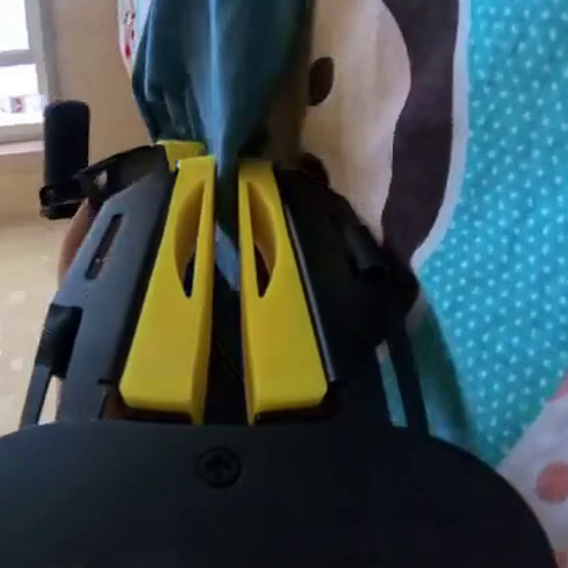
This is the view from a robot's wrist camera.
3D dist the spot at [324, 333] to the spot at [71, 7]: 59.3 inches
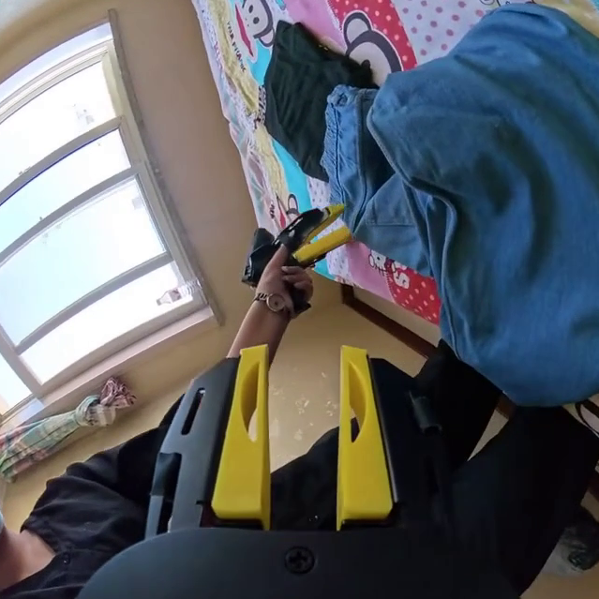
3D dist the spot at [162, 140] to the spot at [63, 348]: 53.9 inches
